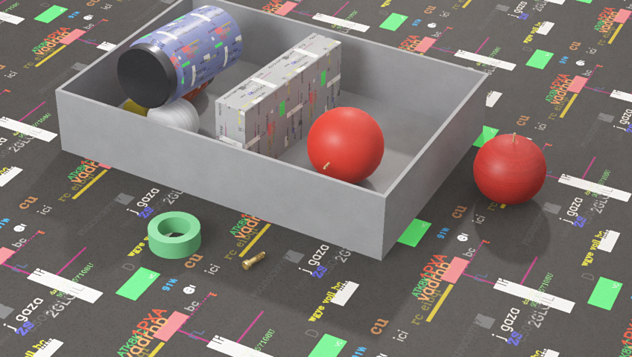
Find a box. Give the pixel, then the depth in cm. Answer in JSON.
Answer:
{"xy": [282, 98], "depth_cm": 129.3}

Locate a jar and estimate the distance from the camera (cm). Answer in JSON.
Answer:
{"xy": [179, 56], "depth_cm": 126.8}

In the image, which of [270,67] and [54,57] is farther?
[54,57]

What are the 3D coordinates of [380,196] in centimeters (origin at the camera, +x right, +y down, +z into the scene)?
(6.0, 1.7, 115.7)

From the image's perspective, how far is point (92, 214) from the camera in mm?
1247

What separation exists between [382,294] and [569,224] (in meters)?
0.22

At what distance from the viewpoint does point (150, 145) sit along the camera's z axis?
49.99 inches

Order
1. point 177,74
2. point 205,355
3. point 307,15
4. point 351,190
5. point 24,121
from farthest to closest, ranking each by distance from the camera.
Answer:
1. point 307,15
2. point 24,121
3. point 177,74
4. point 351,190
5. point 205,355

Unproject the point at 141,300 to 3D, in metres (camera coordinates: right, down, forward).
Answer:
(-0.159, 0.112, 1.144)

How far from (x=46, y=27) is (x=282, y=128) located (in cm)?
40.9

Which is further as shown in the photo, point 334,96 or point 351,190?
point 334,96

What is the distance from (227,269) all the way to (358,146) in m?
0.18

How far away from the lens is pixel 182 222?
121.7 centimetres

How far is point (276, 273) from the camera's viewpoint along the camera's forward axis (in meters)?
1.18

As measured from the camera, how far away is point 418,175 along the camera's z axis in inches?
48.15

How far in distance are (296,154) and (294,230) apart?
0.13 m

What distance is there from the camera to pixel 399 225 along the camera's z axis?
3.994 feet

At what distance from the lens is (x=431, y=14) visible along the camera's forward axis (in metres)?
1.61

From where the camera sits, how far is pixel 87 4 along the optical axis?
1.61 meters
